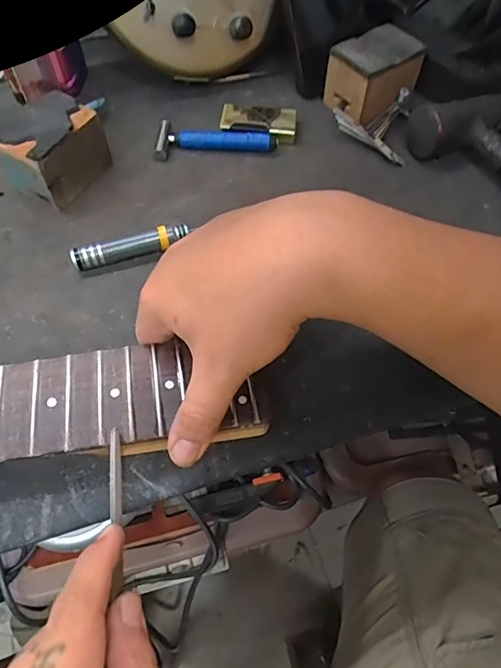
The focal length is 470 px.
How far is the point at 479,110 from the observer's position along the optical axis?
1.346 ft

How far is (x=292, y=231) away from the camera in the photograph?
0.223m

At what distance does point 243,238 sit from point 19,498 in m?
0.201

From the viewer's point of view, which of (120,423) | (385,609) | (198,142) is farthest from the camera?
(385,609)

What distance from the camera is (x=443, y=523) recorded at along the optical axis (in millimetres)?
489

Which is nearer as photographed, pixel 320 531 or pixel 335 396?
pixel 335 396

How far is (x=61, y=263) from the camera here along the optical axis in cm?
35.9

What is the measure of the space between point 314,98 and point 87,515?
0.420 m

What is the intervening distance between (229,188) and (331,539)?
0.809m

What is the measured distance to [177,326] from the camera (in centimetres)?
25.4

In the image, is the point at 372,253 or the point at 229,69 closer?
the point at 372,253

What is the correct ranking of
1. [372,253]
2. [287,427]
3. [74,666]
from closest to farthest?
[74,666], [372,253], [287,427]

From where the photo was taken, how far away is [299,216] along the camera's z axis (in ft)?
0.743

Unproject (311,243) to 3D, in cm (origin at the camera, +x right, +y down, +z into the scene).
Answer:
(2.8, -4.2, 21.9)

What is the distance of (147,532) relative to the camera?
590mm

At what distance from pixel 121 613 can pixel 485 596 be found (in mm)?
368

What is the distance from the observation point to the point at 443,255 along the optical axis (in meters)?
0.229

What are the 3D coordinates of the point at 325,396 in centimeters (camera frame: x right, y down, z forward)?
(5.0, 4.2, 31.0)

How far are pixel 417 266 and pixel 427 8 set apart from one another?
42.7 cm

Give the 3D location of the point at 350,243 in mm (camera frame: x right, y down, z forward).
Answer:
(47, -42, 219)

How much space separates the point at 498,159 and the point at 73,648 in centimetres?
44.3

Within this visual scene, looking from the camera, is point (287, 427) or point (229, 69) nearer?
point (287, 427)

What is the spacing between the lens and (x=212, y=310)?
236mm
